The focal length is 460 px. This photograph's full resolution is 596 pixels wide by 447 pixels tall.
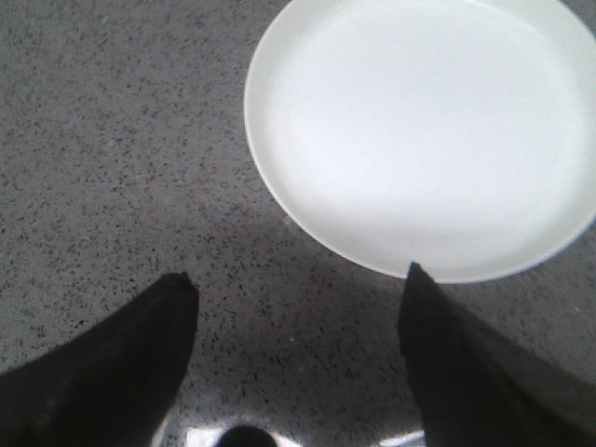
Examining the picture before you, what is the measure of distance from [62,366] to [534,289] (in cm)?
20.4

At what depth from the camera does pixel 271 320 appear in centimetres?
22.0

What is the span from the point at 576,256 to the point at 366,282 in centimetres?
9.9

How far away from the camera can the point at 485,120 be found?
24.5 cm

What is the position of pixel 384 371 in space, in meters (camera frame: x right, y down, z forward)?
(0.039, 0.076, 0.207)

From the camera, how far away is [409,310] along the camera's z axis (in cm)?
10.7

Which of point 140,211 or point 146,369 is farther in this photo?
point 140,211

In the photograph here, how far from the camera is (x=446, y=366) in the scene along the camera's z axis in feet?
0.294

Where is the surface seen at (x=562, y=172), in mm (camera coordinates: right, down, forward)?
(133, -15, 231)

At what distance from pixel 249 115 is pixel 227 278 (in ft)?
0.275

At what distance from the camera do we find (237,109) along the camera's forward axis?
263 millimetres

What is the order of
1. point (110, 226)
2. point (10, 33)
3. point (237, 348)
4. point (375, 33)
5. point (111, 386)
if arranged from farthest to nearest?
point (10, 33) > point (375, 33) > point (110, 226) > point (237, 348) > point (111, 386)

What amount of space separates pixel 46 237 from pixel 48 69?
110mm

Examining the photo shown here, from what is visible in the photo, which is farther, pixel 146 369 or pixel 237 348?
pixel 237 348

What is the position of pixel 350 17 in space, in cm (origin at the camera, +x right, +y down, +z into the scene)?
(3.0, -10.9, 27.0)

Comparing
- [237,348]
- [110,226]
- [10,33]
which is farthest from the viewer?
[10,33]

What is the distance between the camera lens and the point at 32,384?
0.223 feet

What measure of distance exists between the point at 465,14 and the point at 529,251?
14.3 centimetres

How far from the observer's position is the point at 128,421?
0.082 metres

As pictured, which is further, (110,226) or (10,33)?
(10,33)

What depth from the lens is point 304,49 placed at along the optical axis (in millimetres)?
263

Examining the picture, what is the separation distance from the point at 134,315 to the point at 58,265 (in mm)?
176

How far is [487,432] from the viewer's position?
75 millimetres
